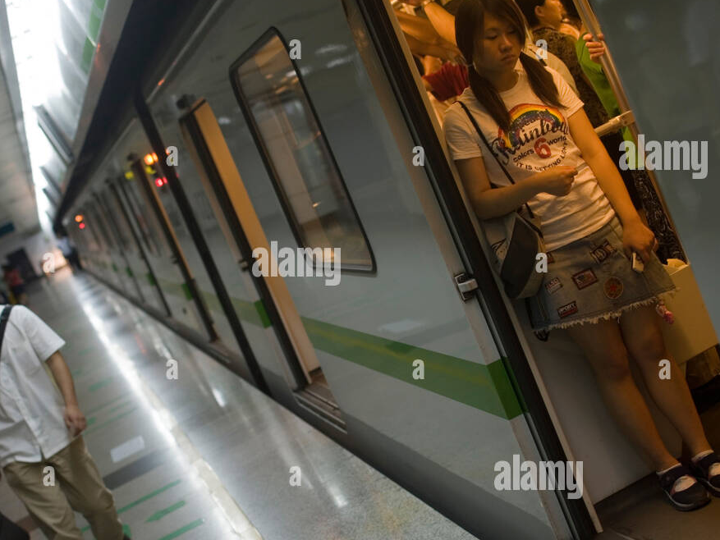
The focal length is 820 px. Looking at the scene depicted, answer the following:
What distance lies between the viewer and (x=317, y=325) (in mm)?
4541

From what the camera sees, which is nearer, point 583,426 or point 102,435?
point 583,426

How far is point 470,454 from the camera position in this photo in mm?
3256

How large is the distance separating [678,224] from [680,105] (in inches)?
10.3

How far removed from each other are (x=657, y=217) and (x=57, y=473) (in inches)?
119

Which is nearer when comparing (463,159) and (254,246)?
(463,159)

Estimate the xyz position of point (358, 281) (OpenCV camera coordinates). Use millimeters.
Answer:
(-9, 54, 3695)

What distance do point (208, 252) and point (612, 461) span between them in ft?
15.8

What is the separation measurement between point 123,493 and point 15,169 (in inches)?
497

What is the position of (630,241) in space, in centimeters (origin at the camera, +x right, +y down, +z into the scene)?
(87, -9, 276)

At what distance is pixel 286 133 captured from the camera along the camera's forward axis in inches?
154

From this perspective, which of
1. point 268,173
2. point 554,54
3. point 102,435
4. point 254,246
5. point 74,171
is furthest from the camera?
point 74,171

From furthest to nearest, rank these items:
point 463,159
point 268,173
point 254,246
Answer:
point 254,246 > point 268,173 > point 463,159

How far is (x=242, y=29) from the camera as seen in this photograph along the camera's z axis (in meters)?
3.70

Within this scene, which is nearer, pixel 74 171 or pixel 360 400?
pixel 360 400

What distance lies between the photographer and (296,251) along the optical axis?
4.42 meters

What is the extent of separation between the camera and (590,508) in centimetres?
293

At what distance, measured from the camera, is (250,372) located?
7.33 metres

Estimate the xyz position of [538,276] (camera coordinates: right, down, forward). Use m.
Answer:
(0.57, 0.02, 2.72)

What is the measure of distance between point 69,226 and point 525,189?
3285 centimetres

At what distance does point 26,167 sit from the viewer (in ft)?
56.0

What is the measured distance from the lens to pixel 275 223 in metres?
4.57

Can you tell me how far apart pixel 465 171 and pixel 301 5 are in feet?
2.89
